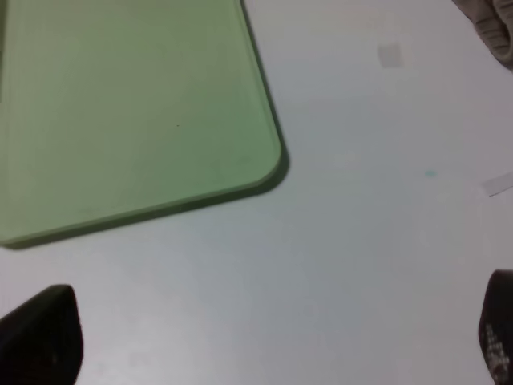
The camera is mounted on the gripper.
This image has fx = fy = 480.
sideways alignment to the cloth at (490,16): 8.1 in to the right
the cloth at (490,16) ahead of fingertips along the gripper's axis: 14.4 in
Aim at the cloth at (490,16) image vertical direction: up
